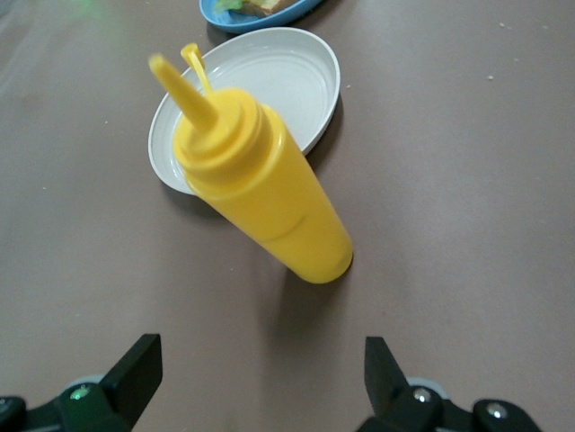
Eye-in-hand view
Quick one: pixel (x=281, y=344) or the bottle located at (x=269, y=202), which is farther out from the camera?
pixel (x=281, y=344)
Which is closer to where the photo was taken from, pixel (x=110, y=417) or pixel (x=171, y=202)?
pixel (x=110, y=417)
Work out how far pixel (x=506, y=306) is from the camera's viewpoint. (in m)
0.202
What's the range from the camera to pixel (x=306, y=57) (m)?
0.336
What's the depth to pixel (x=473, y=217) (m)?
0.231
